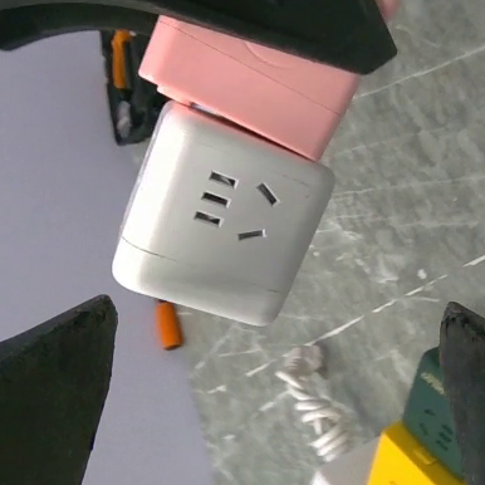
Someone wants to drag the dark green cube at (429, 420) to the white plug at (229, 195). Do they drag it right or left in the picture? left
Does the white plug come in wider than 0.1 metres? no
To end up at the white plug, does the dark green cube at (429, 420) have to move farther from the camera or closer to it? closer
Direction in the image for moving the white plug to the dark green cube at (429, 420)? Answer up or down. down
